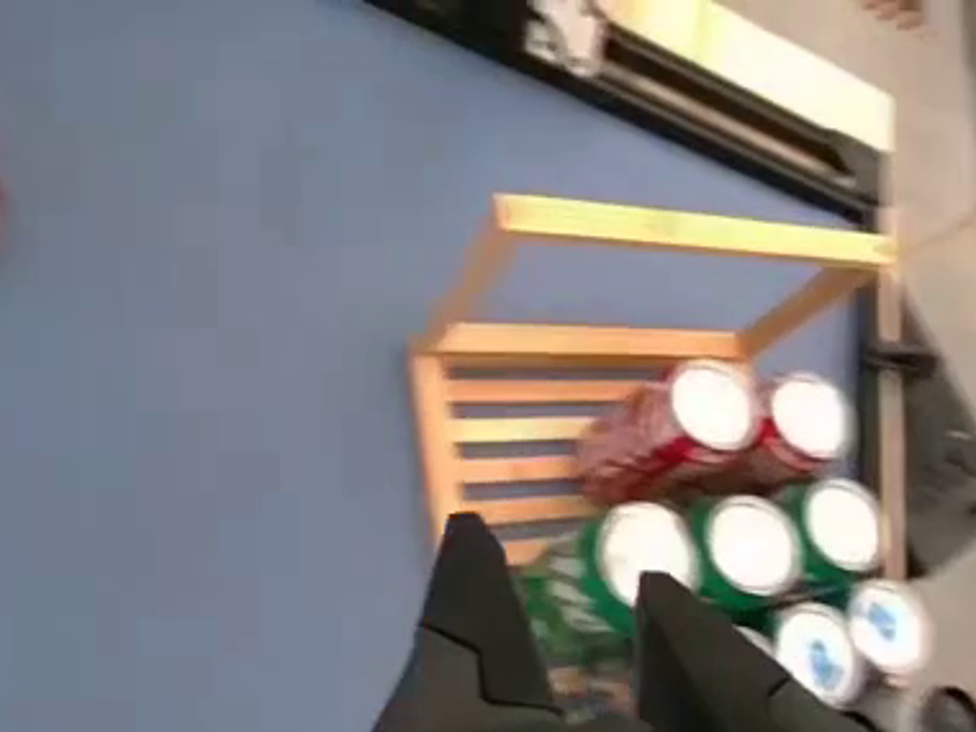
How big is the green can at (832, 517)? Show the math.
Actual size ~ 6.1 cm
Endpoints: (820, 481), (856, 582)
Size in the image = sqrt((856 - 820)**2 + (582 - 481)**2) = 107 px
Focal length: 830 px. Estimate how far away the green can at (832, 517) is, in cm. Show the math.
Depth = focal length * actual size / size in the image = 830 * 6.1 / 107 = 47.3 cm
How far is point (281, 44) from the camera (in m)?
0.559
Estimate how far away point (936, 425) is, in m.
1.130
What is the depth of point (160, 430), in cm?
45.5
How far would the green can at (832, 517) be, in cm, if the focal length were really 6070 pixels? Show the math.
Depth = focal length * actual size / size in the image = 6070 * 6.1 / 107 = 346.0 cm
